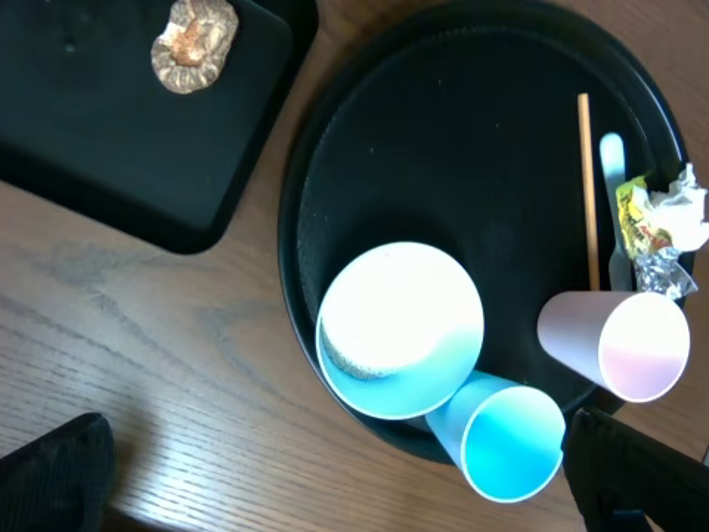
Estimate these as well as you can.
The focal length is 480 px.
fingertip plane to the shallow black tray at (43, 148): 232 mm
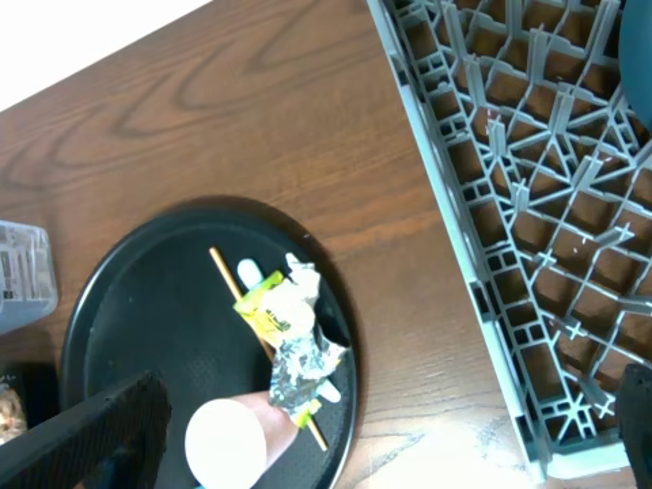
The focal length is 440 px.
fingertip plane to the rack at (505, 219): 294 mm
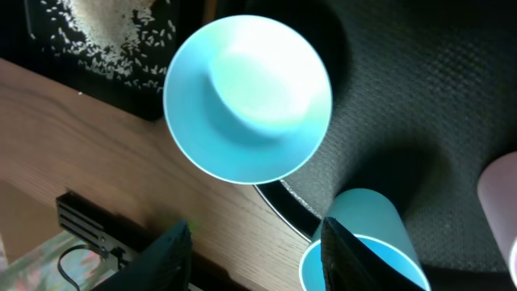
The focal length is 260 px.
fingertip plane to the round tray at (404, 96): 121 mm
